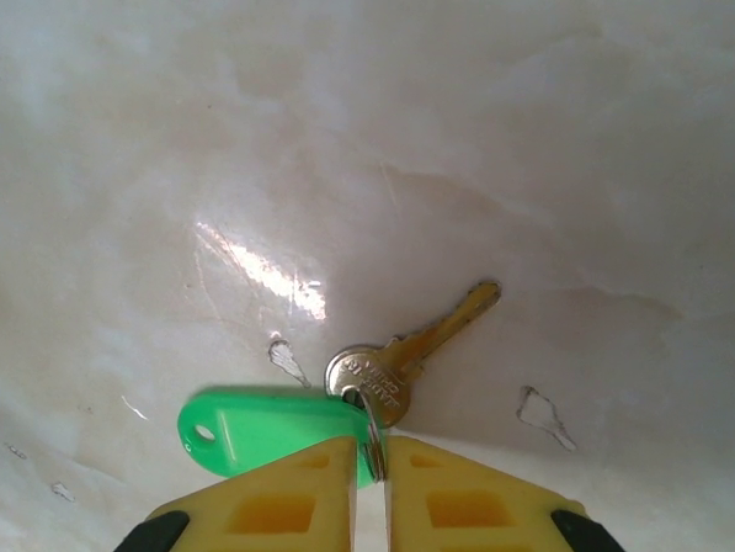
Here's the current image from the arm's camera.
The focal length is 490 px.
Depth-wise, of point x=651, y=102 and the green tag seen at x=264, y=430, the nearer is point x=651, y=102.
The vector from the green tag seen at x=264, y=430 to the key seen at x=405, y=351 has a length of 3.8 cm.
Of point x=122, y=492 and point x=308, y=452, the shallower in depth is point x=308, y=452.
The distance between the camera and the key seen at x=405, y=351 comes out to 9.4 cm.
The photo places point x=139, y=11 at a depth of 8.4 cm.
Of point x=116, y=345 and point x=531, y=170, the camera is farther from point x=116, y=345.
